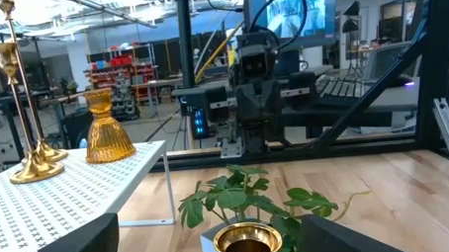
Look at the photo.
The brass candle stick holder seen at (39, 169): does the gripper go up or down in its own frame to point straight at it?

down

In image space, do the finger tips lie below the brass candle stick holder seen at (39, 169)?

yes

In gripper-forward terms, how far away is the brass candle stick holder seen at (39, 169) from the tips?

11.8 inches

